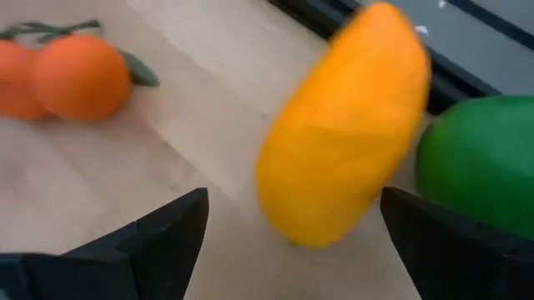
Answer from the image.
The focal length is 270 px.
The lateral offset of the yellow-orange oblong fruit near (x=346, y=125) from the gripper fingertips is 1.9 cm right.
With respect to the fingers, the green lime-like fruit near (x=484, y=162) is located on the right.
